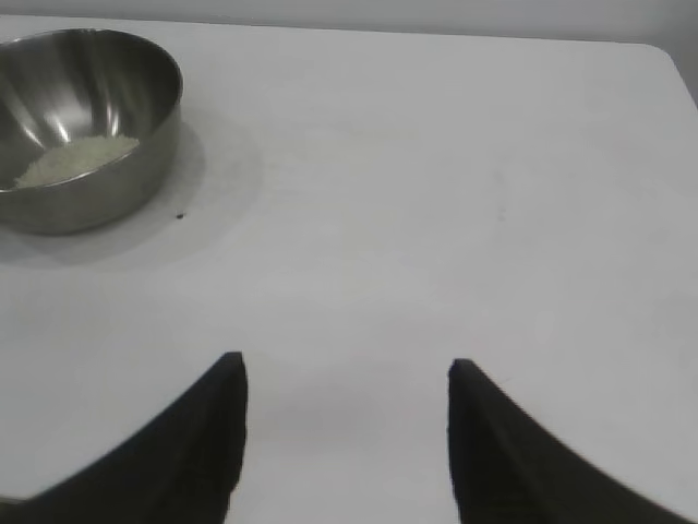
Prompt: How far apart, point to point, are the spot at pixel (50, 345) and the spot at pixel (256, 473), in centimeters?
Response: 16.0 cm.

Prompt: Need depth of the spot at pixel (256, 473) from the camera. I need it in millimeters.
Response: 313 mm.

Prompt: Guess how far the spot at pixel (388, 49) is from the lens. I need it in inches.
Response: 22.7 in.

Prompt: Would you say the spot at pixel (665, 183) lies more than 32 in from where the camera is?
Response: No.

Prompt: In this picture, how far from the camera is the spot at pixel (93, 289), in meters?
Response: 0.387 m.

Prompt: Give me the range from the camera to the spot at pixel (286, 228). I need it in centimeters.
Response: 41.9 cm.

